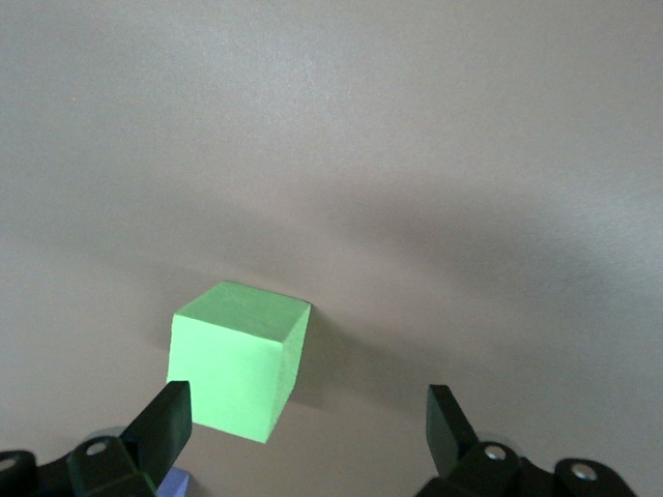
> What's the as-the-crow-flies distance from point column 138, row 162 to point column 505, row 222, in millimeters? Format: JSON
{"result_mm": 226}
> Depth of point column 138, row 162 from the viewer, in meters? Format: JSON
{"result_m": 0.251}
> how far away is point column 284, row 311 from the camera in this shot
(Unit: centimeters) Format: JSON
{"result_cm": 23.6}
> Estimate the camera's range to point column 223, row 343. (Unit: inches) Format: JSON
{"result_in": 8.0}
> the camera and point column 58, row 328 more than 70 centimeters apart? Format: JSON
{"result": false}
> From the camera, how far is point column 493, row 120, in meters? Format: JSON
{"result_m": 0.221}
